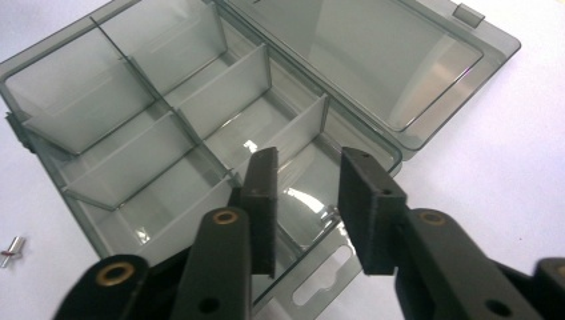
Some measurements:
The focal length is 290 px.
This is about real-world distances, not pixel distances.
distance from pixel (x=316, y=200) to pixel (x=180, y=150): 87mm
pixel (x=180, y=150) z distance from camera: 175mm
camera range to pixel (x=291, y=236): 162mm
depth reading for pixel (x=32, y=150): 158mm
